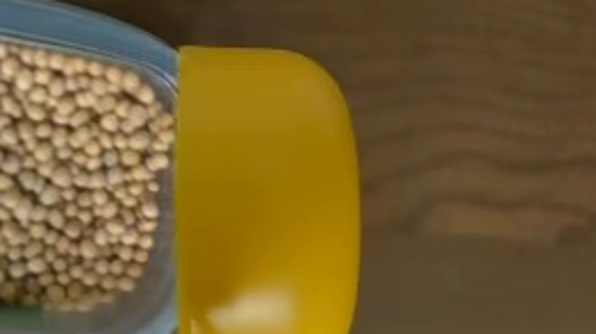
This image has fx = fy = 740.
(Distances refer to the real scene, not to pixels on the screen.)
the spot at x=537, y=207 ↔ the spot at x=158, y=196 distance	25.0cm
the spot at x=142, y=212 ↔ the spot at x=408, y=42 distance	16.8cm
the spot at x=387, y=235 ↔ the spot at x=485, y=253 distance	6.9cm
